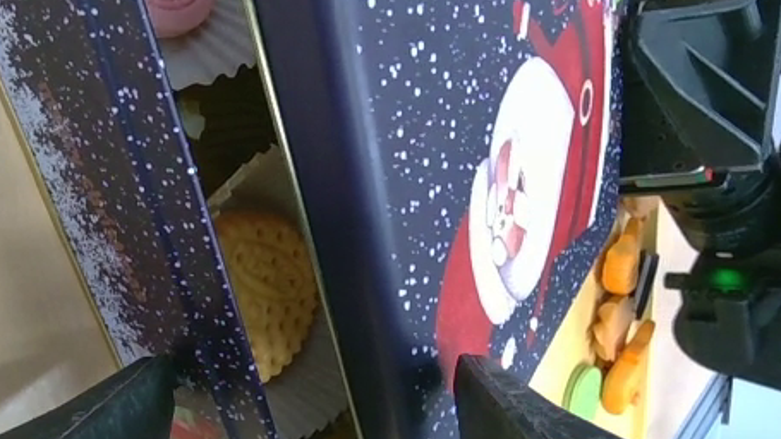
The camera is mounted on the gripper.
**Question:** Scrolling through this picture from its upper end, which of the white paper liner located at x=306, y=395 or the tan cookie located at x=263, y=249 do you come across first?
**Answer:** The tan cookie

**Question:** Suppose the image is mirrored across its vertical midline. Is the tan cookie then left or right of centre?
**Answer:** Right

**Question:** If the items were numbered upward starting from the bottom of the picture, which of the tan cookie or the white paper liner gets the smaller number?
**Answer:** The white paper liner

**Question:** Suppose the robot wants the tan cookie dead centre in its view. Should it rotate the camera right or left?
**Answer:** Left

